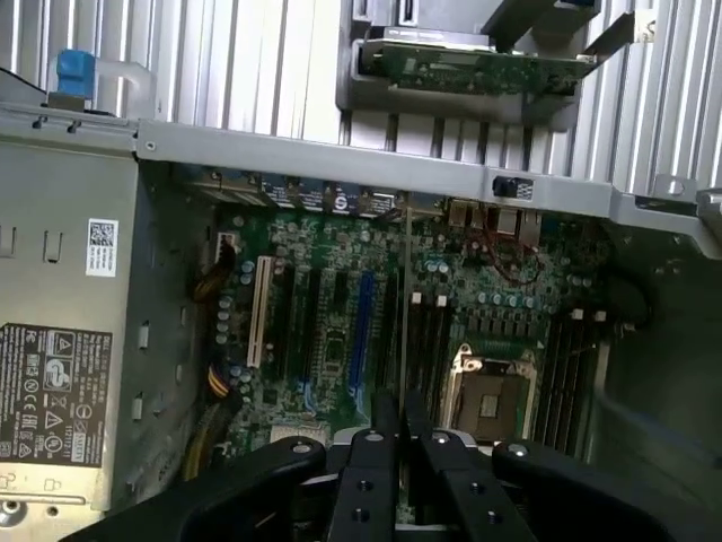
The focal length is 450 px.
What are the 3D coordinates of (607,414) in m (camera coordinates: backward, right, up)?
(-0.374, 0.210, -0.118)

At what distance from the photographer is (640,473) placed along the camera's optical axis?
33.0 centimetres

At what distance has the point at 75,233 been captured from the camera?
199mm

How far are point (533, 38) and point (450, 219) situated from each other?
0.568 feet

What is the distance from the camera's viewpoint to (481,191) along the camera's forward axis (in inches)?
8.38

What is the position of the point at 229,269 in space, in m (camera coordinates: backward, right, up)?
(-0.293, -0.086, 0.005)

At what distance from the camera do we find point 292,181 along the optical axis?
22.9cm

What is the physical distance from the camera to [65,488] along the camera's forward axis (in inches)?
8.36

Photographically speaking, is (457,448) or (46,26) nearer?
(457,448)

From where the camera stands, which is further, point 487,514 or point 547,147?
point 547,147

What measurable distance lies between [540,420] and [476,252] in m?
0.160

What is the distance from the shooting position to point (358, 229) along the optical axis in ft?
1.183

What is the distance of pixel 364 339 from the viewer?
0.358 meters

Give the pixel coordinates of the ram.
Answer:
(403, 316)

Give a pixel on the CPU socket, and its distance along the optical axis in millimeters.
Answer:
[489, 396], 379 millimeters

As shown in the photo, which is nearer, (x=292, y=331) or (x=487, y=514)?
(x=487, y=514)

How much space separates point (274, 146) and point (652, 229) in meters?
0.207

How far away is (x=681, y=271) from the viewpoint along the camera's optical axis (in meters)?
0.302

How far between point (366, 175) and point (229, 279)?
187 mm
